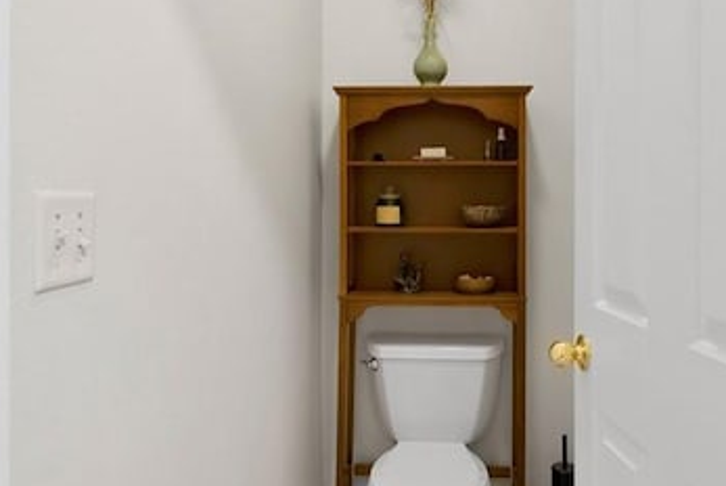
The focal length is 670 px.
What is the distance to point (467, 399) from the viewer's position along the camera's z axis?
2.22 metres

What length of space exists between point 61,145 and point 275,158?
1.00 meters

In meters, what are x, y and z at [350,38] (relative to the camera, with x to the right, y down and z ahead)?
(-0.04, -0.75, 2.43)

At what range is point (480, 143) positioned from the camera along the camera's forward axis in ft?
7.86

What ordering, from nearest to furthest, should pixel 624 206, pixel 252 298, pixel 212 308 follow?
1. pixel 624 206
2. pixel 212 308
3. pixel 252 298

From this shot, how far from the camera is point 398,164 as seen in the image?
2.26 metres

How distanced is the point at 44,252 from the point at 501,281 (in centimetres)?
180

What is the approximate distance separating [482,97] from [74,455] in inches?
64.6

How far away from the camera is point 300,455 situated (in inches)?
85.4

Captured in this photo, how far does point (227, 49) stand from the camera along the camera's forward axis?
144 centimetres

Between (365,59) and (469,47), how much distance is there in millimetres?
386

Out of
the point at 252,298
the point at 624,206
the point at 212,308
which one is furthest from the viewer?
the point at 252,298

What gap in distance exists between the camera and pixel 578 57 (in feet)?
3.90

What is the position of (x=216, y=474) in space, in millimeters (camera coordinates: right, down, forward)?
(-289, 463, 1414)

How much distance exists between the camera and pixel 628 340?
39.6 inches

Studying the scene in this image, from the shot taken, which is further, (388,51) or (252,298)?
(388,51)

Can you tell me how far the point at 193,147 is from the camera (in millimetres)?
1274

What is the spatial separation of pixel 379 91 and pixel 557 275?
909 mm

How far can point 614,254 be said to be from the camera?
1.06 m

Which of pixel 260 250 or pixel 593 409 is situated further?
pixel 260 250

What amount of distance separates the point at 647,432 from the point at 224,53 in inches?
42.8

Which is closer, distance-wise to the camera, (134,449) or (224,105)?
(134,449)

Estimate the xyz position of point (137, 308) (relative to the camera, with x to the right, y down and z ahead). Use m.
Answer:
(-0.34, 0.10, 1.07)
